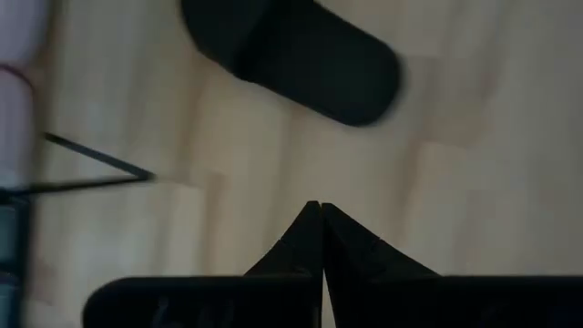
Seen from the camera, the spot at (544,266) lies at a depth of 25.8 cm.
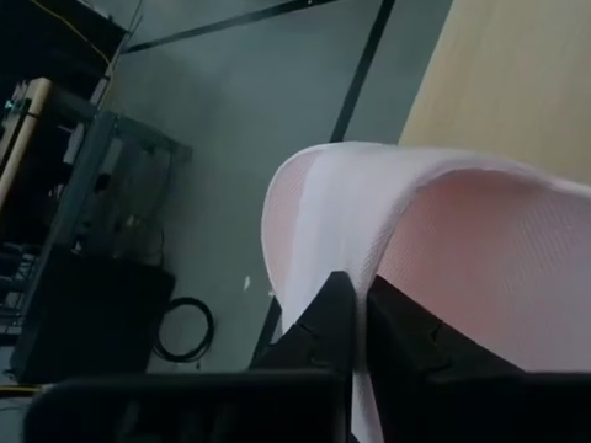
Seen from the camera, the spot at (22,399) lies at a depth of 282.6 cm.
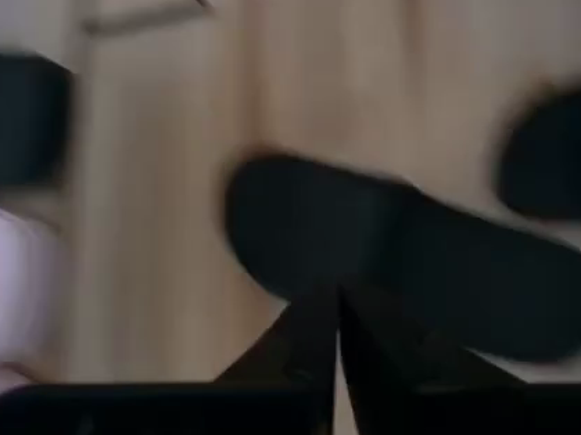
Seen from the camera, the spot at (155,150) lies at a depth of 41.3 cm.
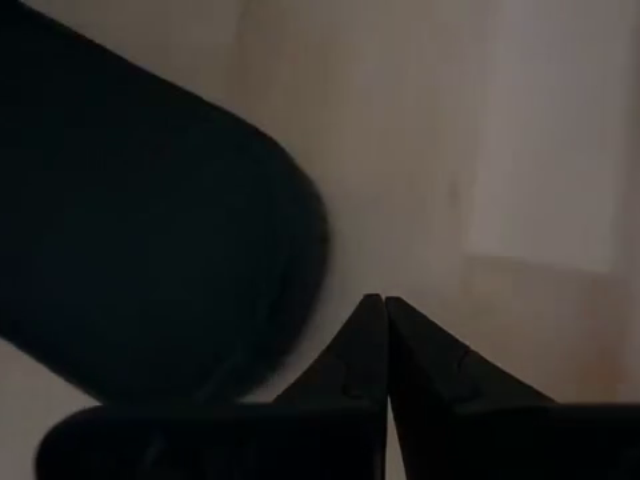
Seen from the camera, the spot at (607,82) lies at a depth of 12.9 cm.
